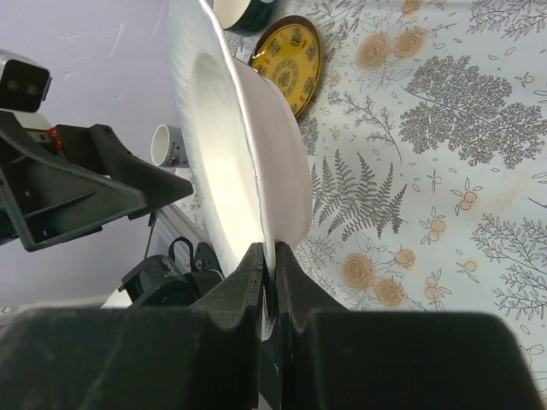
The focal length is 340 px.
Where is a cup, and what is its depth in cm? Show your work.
Location: (167, 149)
Edges: (169, 125), (169, 166)
Size in the image = 166 - 125 = 41 px
Real size ≈ 6.5 cm
Distance = focal length * real size / size in the image = 340 * 6.5 / 41 = 53.9 cm
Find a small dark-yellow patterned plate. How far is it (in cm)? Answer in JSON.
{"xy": [287, 55], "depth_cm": 45.6}
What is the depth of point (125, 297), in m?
0.445
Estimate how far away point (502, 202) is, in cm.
26.6
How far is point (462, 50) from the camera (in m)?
0.293
